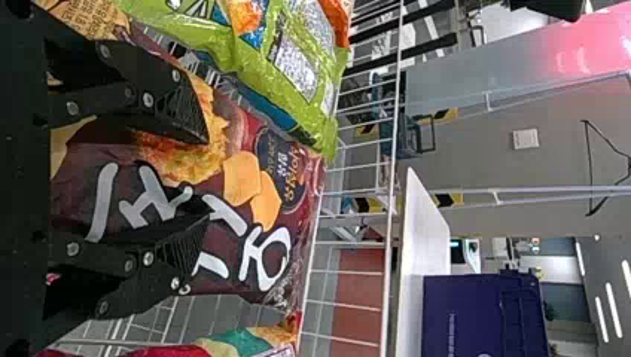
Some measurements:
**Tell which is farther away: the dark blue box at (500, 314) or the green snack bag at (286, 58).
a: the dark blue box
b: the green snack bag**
a

